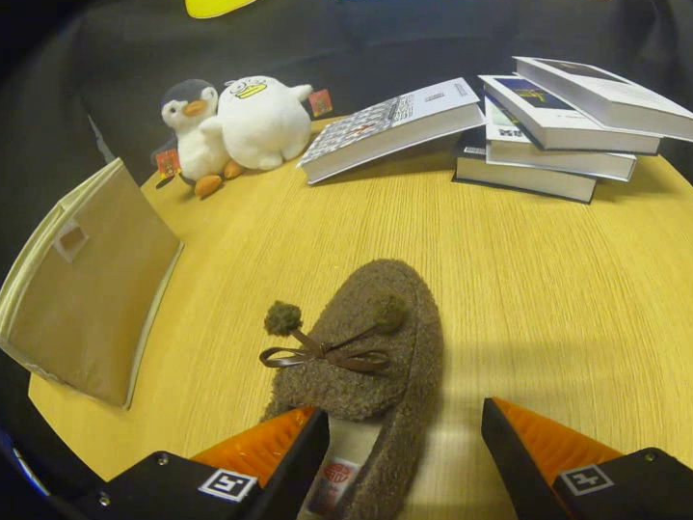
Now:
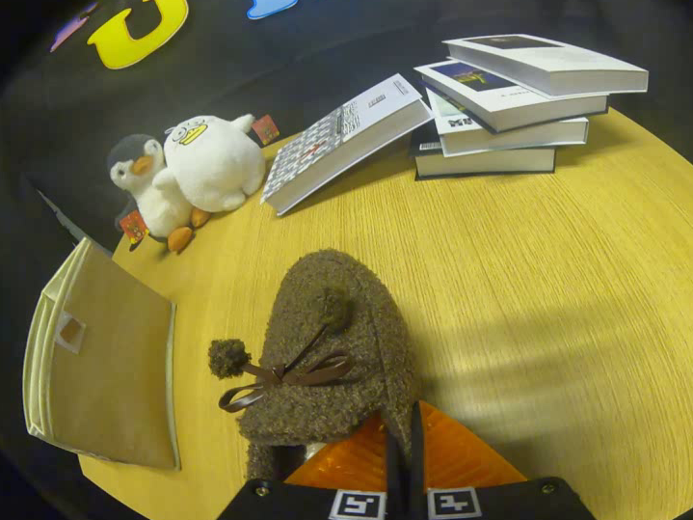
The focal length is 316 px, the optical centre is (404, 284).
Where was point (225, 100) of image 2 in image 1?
[289, 68]
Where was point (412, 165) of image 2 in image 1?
[452, 165]
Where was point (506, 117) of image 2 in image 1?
[557, 136]
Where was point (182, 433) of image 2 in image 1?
[144, 374]
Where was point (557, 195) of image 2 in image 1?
[587, 226]
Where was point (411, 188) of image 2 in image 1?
[445, 187]
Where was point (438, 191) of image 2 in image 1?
[471, 195]
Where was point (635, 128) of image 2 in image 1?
[679, 180]
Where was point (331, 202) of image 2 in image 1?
[363, 182]
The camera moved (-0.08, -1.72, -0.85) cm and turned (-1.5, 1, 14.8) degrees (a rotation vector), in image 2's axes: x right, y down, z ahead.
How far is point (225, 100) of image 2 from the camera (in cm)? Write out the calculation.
In image 1: (289, 68)
Lens distortion: too large to triangulate
Depth ≈ 54.3 cm
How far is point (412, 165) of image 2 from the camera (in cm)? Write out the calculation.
In image 1: (452, 165)
Lens distortion: too large to triangulate
Depth ≈ 37.3 cm
